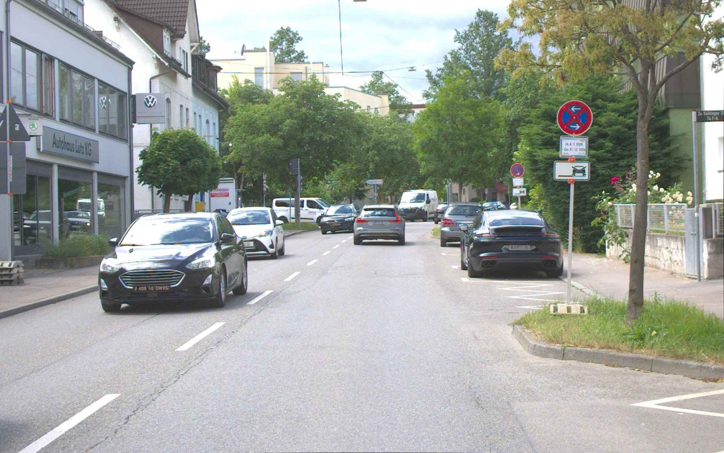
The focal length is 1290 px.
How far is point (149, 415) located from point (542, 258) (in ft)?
58.1

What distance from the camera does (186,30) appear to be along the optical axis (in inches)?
2428

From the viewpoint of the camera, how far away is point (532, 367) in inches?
457

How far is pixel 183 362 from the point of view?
11891 mm

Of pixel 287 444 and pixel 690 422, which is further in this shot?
pixel 690 422

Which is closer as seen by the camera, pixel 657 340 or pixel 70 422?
pixel 70 422

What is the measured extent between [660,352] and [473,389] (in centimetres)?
237

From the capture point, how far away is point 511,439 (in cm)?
825

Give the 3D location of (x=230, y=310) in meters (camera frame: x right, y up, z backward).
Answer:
(-1.77, -1.21, -17.72)

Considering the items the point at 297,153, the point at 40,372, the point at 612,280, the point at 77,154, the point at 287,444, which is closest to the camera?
the point at 287,444

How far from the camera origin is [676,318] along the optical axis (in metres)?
14.5

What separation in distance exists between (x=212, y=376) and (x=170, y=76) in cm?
4876

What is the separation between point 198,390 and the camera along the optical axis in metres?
10.4

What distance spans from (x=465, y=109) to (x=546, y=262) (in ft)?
102

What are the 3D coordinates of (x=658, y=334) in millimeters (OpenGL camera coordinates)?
(2832, -1056, -12259)

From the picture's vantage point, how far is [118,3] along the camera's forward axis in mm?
58546

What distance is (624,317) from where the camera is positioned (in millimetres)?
14087

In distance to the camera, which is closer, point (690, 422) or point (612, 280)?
point (690, 422)

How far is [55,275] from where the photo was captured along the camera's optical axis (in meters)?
26.0

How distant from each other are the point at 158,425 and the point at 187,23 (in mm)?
55895

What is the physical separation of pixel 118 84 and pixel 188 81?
15.5m

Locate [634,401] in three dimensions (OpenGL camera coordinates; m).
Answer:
(2.06, -1.34, -9.70)

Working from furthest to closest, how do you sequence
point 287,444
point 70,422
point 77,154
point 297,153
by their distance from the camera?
point 297,153, point 77,154, point 70,422, point 287,444
